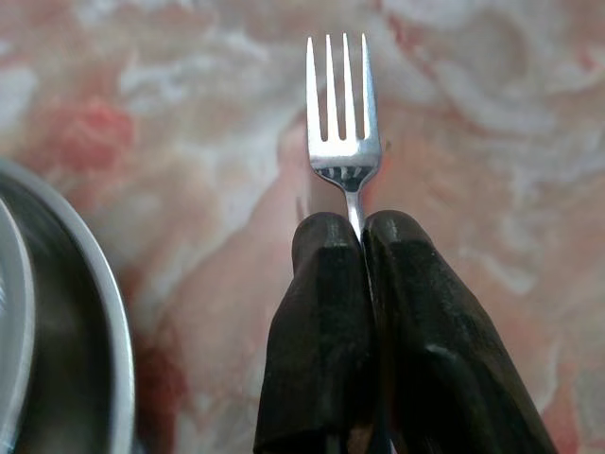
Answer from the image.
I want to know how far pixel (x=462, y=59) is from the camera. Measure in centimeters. 21.3 centimeters.
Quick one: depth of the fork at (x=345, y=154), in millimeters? 125 millimeters.
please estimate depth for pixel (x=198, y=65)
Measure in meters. 0.202 meters.
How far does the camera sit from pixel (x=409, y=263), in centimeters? 6.9 centimeters.
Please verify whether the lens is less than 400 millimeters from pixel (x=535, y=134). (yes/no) Yes.
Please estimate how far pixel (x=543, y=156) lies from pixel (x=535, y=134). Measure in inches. 0.5 inches.
